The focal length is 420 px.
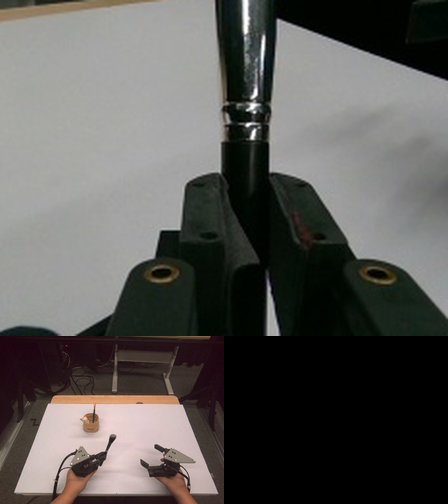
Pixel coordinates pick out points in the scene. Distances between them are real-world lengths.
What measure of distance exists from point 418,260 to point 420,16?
148mm

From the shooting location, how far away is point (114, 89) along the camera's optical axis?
323 millimetres

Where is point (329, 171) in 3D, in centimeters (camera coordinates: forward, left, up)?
(28.1, -7.0, -0.3)

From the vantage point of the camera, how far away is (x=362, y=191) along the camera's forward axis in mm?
268

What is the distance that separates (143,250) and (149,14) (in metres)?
0.380

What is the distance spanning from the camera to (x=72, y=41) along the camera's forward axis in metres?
0.387

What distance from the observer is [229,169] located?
0.293 feet

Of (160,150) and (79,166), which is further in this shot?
(160,150)

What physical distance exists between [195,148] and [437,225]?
15.5cm

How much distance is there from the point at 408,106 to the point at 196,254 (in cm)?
37.5

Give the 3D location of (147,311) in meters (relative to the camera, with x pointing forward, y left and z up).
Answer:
(0.059, 0.011, -0.021)

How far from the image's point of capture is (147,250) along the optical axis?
0.634 feet

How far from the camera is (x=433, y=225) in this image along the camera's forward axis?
9.95 inches

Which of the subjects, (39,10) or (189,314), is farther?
(39,10)

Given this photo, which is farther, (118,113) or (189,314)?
(118,113)

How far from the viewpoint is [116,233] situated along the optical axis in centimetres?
19.8

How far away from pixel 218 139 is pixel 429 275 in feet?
0.499

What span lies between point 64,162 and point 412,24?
0.228 m

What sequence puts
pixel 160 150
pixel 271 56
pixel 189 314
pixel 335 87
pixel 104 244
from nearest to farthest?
pixel 189 314 < pixel 271 56 < pixel 104 244 < pixel 160 150 < pixel 335 87

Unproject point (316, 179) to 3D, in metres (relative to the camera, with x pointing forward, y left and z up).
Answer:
(0.270, -0.058, -0.008)

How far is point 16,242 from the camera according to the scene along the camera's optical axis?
0.182 meters

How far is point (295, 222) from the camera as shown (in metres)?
0.079

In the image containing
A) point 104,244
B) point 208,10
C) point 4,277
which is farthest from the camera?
point 208,10
